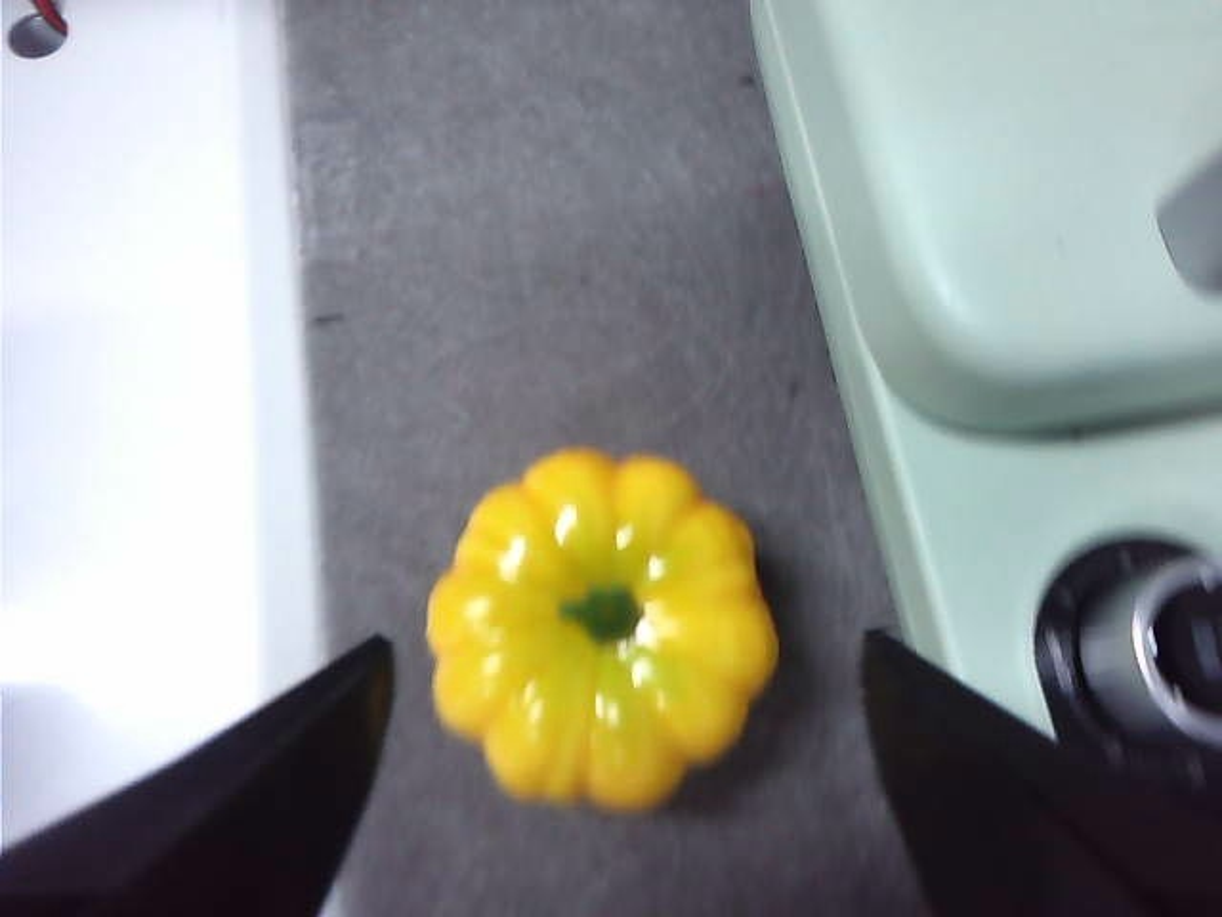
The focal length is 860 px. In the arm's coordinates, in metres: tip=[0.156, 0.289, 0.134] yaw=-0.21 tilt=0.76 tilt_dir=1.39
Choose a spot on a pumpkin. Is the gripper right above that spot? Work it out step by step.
Pumpkin: at (602, 619)
Spot straight below the gripper: (634, 708)
Offset right in the picture ≈ -0.007 m
Offset up in the picture ≈ 0.019 m
Picture right, in the arm's axes = (cos(yaw), sin(yaw)) = (cos(-0.21), sin(-0.21)) = (0.978, -0.208)
Picture up, in the arm's axes = (-sin(yaw), cos(yaw)) = (0.208, 0.978)
Move = offset right · picture right + offset up · picture up = -0.007 · (0.978, -0.208) + 0.019 · (0.208, 0.978) = (-0.003, 0.020) m
Goal = tip + move = (0.156, 0.289) + (-0.003, 0.020) = (0.153, 0.309) m
Length of the move = √((-0.003)² + 0.020²) = 0.02022 m
Lined up (within 0.02 m)? 0.02022 ≥ 0.02, so no
